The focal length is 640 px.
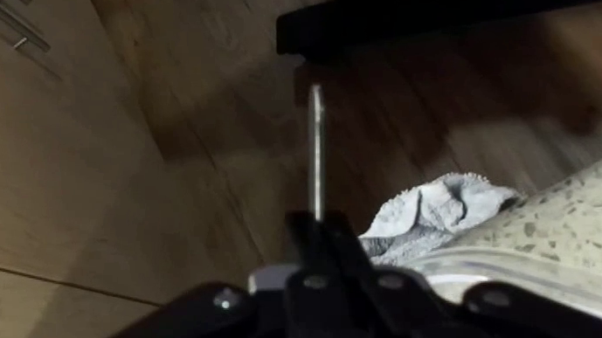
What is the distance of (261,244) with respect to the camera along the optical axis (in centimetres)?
119.1

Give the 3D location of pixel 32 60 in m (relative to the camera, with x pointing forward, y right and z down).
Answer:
(0.821, -0.357, -0.146)

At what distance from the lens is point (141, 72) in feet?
4.492

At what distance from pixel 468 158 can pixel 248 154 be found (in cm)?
39.8

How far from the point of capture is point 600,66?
1142 mm

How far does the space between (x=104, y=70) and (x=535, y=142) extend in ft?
2.453

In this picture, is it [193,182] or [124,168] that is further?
[193,182]

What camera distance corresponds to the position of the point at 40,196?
0.628 m

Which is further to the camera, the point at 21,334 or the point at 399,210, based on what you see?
the point at 21,334

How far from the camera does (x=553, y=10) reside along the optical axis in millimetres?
1189

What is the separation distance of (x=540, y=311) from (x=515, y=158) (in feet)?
3.455

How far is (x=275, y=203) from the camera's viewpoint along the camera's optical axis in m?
1.209

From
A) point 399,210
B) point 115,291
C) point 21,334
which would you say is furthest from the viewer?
point 115,291

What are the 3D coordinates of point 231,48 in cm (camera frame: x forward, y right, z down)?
(133.4, -14.5, -25.0)

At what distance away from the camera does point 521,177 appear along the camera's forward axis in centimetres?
111.9

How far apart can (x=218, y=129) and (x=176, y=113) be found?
106mm

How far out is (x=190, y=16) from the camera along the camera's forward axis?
1385 mm

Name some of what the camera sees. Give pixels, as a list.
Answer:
- thin metal spoon [317, 154]
